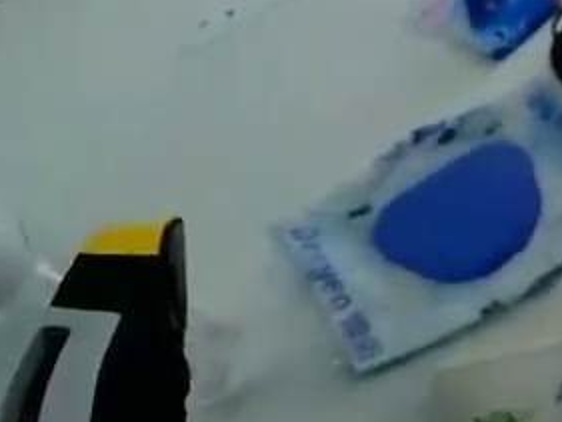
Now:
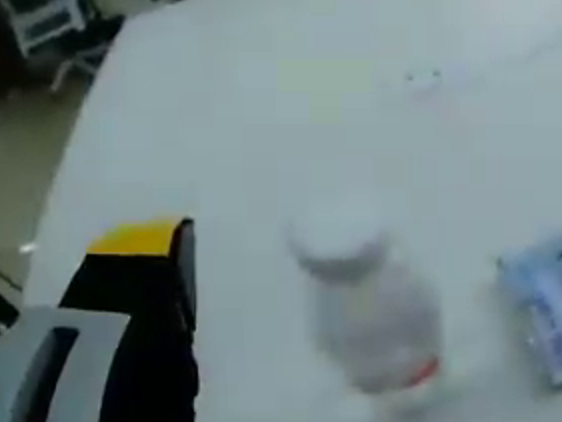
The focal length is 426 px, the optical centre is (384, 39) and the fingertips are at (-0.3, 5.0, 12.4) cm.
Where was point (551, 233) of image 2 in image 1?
[342, 182]
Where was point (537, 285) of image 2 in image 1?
[322, 253]
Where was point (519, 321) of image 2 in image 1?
[306, 299]
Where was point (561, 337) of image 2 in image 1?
[358, 315]
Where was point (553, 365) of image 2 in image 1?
[349, 349]
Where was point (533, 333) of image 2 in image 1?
[321, 313]
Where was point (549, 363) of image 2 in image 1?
[344, 347]
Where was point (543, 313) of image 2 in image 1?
[330, 288]
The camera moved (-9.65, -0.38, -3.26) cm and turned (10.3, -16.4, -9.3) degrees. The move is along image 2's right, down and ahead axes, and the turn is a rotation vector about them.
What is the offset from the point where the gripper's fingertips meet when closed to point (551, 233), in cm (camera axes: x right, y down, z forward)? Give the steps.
Match in image 1: (342, 182)
Lens distortion: too large to triangulate
Depth ≈ 27.7 cm
Right of the camera ≈ 12.4 cm
Down from the camera ≈ 14.4 cm
Offset = (right, down, depth) − fingertips = (12.4, 14.4, 27.7) − (-0.3, 5.0, 12.4) = (12.7, 9.4, 15.3) cm
Would the fingertips close on that exact spot? no
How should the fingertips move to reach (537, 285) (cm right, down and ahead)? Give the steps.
Match in image 1: (322, 253)
Lens distortion: too large to triangulate
Depth ≈ 22.9 cm
Right of the camera ≈ 9.8 cm
Down from the camera ≈ 15.8 cm
Offset = (right, down, depth) − fingertips = (9.8, 15.8, 22.9) − (-0.3, 5.0, 12.4) = (10.1, 10.8, 10.5) cm
Would the fingertips close on that exact spot? no
